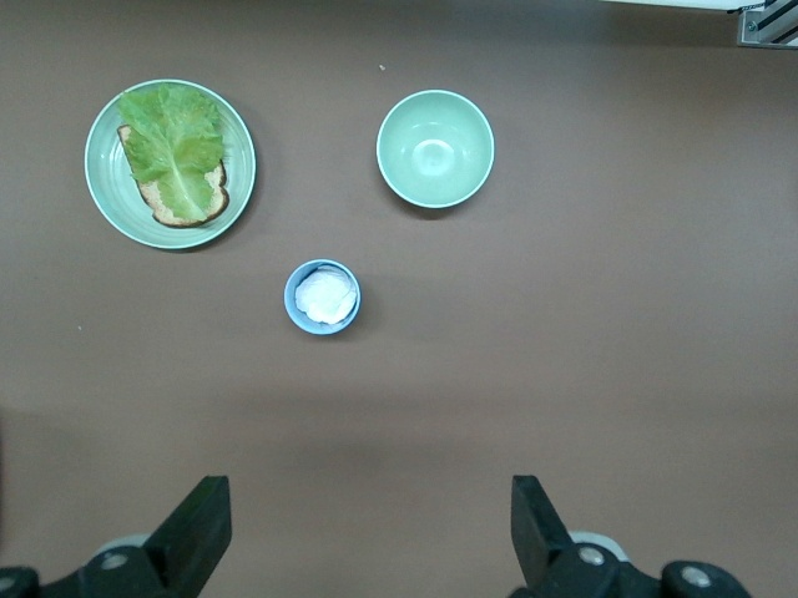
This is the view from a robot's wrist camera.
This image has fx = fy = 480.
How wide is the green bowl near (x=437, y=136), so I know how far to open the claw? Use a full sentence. The physical width of the green bowl near (x=437, y=136) comes out to 0.136 meters.
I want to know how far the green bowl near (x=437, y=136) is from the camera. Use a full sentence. The camera sees the green bowl near (x=437, y=136) at a depth of 0.592 meters.
